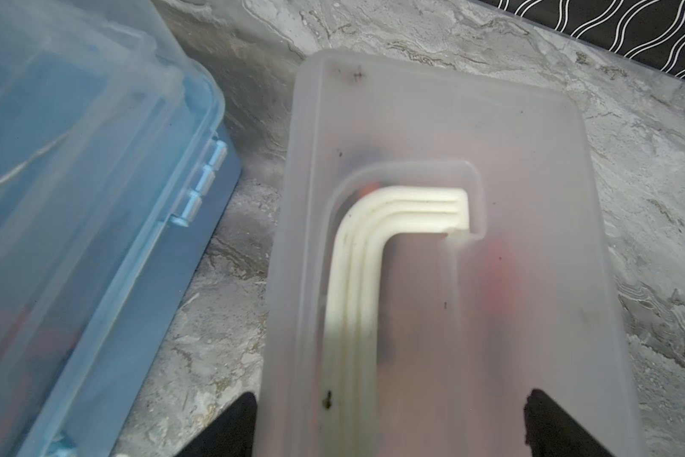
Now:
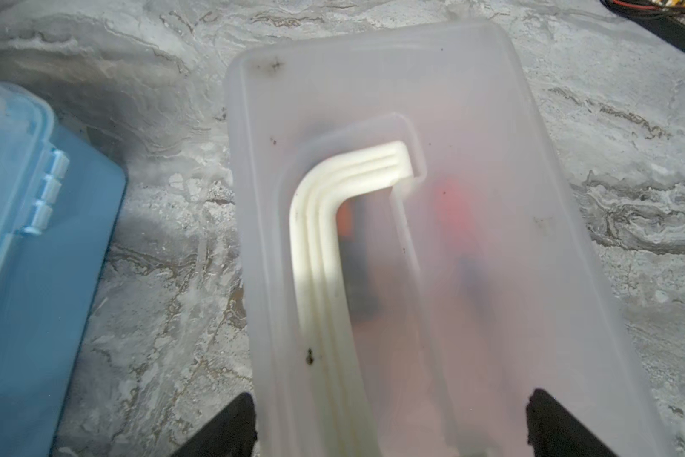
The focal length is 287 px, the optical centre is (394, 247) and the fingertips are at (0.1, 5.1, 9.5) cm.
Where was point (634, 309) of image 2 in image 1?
out of view
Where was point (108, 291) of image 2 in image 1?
[201, 287]
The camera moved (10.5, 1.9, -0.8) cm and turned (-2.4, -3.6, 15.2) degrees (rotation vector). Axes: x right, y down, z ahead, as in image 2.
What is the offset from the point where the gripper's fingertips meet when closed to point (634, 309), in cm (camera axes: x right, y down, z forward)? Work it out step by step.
Same point in image 1: out of view, so can't triangulate
Depth by eye: about 23.9 cm
Right of the camera: about 20.1 cm
Down from the camera: about 4.8 cm
From the fingertips = (right, down, depth) - fingertips = (20.1, 4.8, 23.9) - (0.1, 5.1, 9.5) = (20.0, -0.3, 14.4) cm
Between the fingers? no
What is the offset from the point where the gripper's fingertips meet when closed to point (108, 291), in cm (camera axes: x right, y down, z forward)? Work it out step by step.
Same point in image 1: (201, 287)
Lens distortion: small
Without the rotation = (201, 287) rotated by (2.4, 3.6, -15.2) degrees = (242, 318)
Disparity in x = 242 - 108 = 134 px
Pixels from centre = 242 - 394 = -152 px
Depth = (focal length * move right - pixels from centre * move ahead) / disparity = (287 * 10.5 - (-152) * (-0.8)) / 134 = (3013.5 - 121.6) / 134 = 2891.9 / 134 = 21.6 cm
Right of the camera: about -21.6 cm
Down from the camera: about 3.1 cm
From the fingertips = (right, down, depth) - fingertips = (-21.6, 3.1, 21.6) - (0.1, 5.1, 9.5) = (-21.7, -2.0, 12.1) cm
Between the fingers? no
